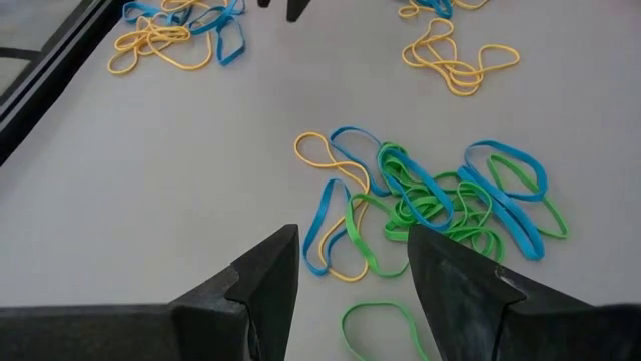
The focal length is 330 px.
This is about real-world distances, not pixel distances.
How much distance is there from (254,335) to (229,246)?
18.7 cm

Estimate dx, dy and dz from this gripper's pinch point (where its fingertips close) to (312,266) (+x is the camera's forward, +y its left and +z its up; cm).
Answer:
(11.8, 1.7, -3.9)

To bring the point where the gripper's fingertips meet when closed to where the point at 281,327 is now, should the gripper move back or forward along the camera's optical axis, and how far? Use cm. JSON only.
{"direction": "back", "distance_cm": 2.7}

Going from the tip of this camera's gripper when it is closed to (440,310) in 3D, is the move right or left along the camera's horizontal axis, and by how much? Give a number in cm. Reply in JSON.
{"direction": "right", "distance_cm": 2.0}

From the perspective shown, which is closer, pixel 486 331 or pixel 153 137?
pixel 486 331

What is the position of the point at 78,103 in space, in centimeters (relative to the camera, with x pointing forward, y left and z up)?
(31.7, 24.2, 7.8)

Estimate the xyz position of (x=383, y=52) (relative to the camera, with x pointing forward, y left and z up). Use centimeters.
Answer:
(33.9, -6.3, 13.7)

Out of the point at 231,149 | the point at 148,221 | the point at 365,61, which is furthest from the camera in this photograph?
the point at 365,61

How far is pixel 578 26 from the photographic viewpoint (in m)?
0.35

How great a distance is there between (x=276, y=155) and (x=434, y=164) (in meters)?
0.13

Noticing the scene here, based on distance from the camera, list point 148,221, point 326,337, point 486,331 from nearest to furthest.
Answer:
point 486,331
point 326,337
point 148,221

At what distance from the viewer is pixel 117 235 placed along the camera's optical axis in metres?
0.25

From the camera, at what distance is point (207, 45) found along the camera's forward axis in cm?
35.4

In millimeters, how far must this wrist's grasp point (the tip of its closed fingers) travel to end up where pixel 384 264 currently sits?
130

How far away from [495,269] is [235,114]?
0.27m

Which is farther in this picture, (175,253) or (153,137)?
(153,137)

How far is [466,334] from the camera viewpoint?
2.79 inches

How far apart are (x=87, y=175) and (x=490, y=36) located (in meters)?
0.42

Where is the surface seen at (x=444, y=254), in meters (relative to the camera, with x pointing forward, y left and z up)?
(0.080, -0.030, -0.018)

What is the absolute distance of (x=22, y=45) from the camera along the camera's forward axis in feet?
5.45

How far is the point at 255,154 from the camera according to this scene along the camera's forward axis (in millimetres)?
280

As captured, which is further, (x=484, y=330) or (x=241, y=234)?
(x=241, y=234)

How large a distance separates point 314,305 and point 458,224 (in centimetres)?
11.6

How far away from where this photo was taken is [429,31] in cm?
35.1

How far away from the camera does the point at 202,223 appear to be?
250 mm

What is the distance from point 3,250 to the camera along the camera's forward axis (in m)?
0.24

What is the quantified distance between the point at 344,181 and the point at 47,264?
231mm
